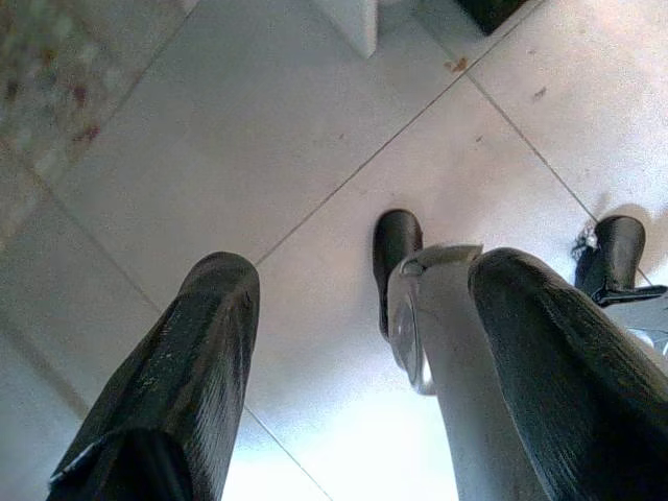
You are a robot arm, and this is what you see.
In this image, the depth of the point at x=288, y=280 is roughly 25 inches.
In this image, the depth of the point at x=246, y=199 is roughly 25 inches.
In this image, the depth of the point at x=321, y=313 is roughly 25 inches.
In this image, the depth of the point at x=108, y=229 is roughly 26 inches.
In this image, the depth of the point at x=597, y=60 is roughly 22 inches.
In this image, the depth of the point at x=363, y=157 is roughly 24 inches.
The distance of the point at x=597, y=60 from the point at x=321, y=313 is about 20 inches.
